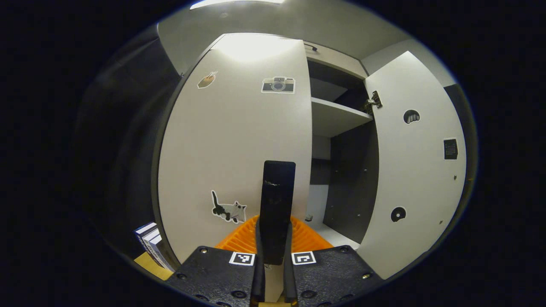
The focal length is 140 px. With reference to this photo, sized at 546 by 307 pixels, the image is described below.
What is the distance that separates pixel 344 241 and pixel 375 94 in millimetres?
527

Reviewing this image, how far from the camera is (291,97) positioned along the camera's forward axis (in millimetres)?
199

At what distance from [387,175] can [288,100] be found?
0.293m

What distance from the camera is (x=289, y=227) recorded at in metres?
0.113

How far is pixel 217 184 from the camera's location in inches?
7.18

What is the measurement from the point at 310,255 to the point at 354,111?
374 mm

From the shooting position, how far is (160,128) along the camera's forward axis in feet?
0.616

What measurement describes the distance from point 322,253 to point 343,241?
16.53 inches

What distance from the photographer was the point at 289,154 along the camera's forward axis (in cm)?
18.3

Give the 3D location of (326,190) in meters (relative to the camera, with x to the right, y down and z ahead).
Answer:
(0.242, 0.178, 0.564)

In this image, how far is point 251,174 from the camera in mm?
183

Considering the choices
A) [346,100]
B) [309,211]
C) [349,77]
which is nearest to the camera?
[349,77]

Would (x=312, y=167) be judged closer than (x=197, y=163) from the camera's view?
No

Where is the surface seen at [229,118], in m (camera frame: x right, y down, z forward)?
(-0.068, -0.065, 0.198)

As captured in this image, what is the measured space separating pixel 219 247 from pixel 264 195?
7.2cm

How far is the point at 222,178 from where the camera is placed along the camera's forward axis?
0.603 ft

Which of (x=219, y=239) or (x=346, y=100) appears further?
(x=346, y=100)

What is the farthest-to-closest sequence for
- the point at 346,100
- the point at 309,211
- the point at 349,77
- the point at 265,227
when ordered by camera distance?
1. the point at 309,211
2. the point at 346,100
3. the point at 349,77
4. the point at 265,227

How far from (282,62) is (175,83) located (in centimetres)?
24.5

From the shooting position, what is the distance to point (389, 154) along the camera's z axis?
236mm

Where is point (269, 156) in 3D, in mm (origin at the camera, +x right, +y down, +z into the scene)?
(-5, 2, 184)

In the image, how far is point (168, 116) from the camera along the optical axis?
0.641 ft

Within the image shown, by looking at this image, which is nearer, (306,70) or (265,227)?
(265,227)
